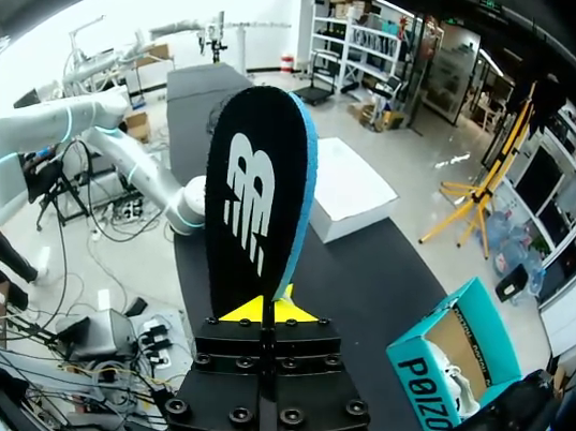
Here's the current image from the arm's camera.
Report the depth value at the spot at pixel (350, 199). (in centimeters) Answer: Roughly 65.1 cm from the viewpoint.
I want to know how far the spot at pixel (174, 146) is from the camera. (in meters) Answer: Roughly 0.931 m.
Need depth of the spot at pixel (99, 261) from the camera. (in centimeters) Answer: 125.0 cm.
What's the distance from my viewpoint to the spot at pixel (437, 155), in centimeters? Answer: 277.8 cm, roughly.
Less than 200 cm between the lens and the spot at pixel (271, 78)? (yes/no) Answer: No
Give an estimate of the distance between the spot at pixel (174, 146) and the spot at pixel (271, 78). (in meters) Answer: I'd say 4.110 m.
